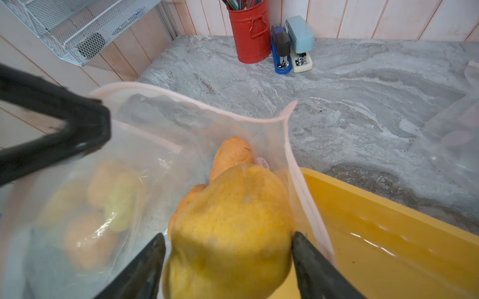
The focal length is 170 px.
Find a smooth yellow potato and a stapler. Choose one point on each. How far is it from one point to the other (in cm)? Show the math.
Smooth yellow potato: at (233, 228), depth ~ 8.3 cm
Stapler: at (298, 29), depth ~ 36.4 cm
Difference in the image plane ~ 31.5 cm
Depth difference = 36.4 - 8.3 = 28.1 cm
Distance = sqrt(difference in the image plane**2 + depth difference**2) = sqrt(31.5**2 + 28.1**2) = 42.2 cm
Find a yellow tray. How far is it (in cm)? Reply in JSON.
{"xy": [405, 256], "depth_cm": 18.7}
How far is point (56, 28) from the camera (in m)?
0.376
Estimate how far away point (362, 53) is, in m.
0.361
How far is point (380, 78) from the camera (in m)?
0.319
